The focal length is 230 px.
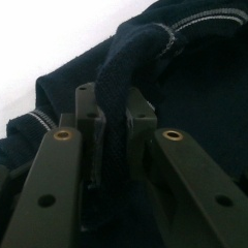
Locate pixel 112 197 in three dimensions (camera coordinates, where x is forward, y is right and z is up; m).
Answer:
(0.099, -0.005, -0.033)

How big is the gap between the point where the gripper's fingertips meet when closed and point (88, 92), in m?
0.012

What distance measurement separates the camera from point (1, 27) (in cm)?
23.5

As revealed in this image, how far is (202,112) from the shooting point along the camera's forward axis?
226 millimetres

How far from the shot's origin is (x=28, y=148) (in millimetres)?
130

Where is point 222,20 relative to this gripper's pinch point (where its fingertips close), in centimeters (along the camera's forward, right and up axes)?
(5.9, 7.9, 6.7)

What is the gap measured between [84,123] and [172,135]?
3.4 cm

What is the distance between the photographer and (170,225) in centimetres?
7.3

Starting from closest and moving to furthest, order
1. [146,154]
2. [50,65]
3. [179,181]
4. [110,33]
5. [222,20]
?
[179,181], [146,154], [222,20], [50,65], [110,33]

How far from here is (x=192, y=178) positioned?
0.219 ft

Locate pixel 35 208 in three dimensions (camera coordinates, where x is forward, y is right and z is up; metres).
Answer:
(0.051, -0.021, -0.020)

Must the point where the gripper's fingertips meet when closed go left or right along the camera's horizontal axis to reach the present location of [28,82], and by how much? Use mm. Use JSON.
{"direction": "left", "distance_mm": 80}

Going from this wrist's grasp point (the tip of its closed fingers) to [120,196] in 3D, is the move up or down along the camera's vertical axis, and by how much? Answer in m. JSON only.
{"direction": "down", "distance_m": 0.037}

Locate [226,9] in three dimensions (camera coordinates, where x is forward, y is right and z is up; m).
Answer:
(0.166, 0.070, 0.079)

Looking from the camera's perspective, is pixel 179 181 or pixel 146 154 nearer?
pixel 179 181

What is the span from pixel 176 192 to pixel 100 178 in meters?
0.038

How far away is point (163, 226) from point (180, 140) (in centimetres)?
3.0

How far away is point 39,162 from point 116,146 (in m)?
0.037

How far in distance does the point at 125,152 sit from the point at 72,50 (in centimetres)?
18.2

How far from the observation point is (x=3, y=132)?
0.568ft

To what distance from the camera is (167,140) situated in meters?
0.083

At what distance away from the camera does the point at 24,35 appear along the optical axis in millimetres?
236

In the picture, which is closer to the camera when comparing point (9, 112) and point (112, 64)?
point (112, 64)

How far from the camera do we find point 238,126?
22.4cm

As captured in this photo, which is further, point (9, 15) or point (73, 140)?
point (9, 15)

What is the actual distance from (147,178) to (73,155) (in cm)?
3.4

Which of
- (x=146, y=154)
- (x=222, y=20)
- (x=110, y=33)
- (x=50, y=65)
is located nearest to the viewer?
(x=146, y=154)
